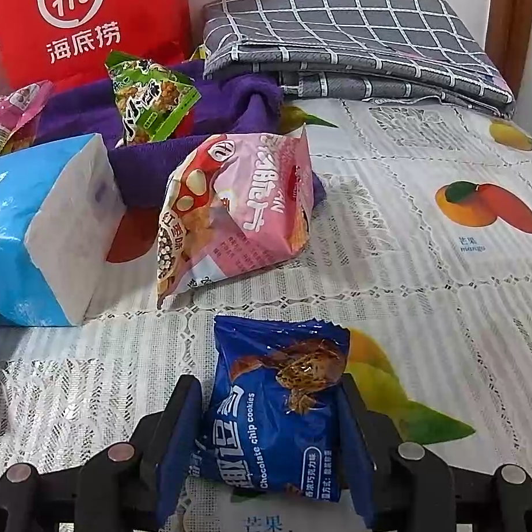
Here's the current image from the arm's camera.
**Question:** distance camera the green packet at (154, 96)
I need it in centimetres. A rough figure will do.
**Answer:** The depth is 18 cm.

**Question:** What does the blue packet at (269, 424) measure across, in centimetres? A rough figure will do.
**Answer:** Something like 4 cm.

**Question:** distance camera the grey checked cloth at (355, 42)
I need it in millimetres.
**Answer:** Roughly 284 mm.

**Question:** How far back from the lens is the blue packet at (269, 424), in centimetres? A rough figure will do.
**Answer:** Estimated at 10 cm.

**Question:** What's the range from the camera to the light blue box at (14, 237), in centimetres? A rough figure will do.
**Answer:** I'd say 11 cm.

